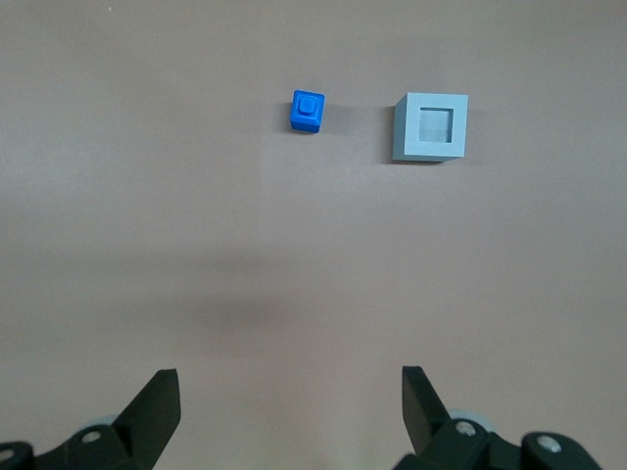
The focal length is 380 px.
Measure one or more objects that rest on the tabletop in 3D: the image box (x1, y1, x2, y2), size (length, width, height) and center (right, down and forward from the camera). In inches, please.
- small blue block: [290, 90, 324, 133], [2.0, 1.9, 2.6], [-0.4, -7.5, 23.2] in
- light blue square block: [393, 93, 468, 162], [3.9, 3.8, 2.9], [6.9, -6.4, 23.2] in

